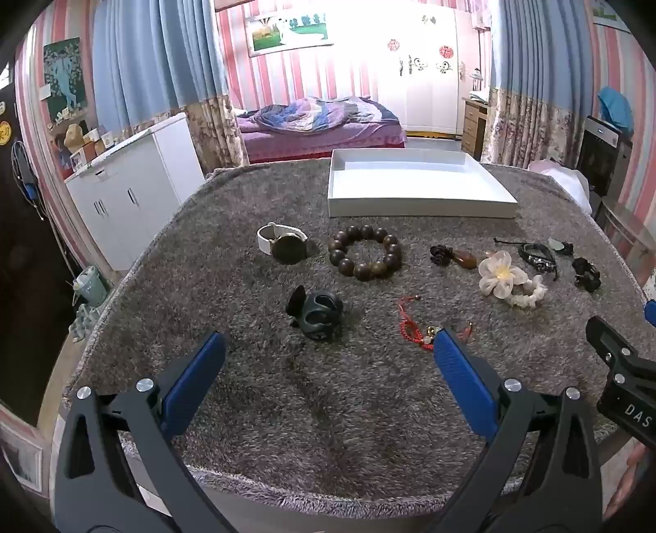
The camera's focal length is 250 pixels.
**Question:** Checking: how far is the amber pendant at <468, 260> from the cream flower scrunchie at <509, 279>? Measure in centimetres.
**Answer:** 6.3 centimetres

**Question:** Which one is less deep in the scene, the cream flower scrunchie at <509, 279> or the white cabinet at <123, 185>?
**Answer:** the cream flower scrunchie

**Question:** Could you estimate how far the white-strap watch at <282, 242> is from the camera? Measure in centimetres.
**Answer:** 30.6 centimetres

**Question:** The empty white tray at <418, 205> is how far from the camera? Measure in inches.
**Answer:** 14.2 inches

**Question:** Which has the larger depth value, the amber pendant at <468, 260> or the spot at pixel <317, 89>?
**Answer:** the spot at pixel <317, 89>

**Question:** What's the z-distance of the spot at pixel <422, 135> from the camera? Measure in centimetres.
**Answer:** 324.0 centimetres

